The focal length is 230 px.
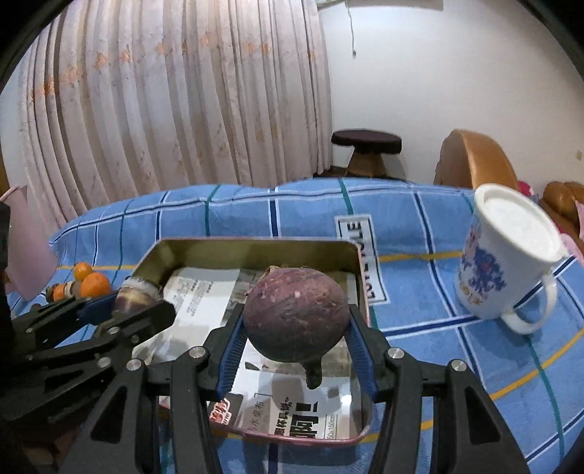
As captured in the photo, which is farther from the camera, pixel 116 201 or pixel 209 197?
pixel 116 201

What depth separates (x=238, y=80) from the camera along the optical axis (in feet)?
3.529

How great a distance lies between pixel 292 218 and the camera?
0.222m

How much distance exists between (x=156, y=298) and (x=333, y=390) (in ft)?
0.426

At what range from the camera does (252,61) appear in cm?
109.4

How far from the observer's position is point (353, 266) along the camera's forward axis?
19.2 cm

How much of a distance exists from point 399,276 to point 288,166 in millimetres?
1830

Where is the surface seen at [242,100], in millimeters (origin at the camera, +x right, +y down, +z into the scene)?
(-333, -961, 1171)

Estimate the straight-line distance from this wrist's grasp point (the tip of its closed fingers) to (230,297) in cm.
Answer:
9.4

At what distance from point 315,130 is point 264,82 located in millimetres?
790

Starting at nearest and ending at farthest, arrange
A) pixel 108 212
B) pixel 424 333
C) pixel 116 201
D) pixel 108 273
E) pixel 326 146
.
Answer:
pixel 424 333, pixel 108 273, pixel 108 212, pixel 116 201, pixel 326 146

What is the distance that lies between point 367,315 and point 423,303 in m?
0.090

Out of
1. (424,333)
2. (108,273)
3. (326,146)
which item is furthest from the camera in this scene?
(326,146)

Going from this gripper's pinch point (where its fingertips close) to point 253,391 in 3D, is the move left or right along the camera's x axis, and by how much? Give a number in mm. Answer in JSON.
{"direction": "left", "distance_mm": 29}

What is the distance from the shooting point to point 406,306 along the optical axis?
0.176 meters

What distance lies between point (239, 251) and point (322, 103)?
2223mm

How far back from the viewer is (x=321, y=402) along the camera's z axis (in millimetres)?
120

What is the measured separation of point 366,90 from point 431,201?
2.233 m

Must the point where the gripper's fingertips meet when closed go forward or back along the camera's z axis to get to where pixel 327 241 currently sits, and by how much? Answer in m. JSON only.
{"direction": "forward", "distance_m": 0.055}

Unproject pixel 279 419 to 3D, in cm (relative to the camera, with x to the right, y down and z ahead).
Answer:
(-0.9, 10.5, 11.1)

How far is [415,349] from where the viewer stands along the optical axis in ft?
0.468

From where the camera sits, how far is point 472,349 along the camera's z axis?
129mm

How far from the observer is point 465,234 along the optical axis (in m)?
0.199

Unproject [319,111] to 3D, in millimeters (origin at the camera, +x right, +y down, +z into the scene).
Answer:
(250, -1360, 1875)

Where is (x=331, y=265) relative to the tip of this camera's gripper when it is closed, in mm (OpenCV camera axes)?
(33, -23, 73)

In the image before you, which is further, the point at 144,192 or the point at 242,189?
the point at 144,192

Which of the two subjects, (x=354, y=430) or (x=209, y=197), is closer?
(x=354, y=430)
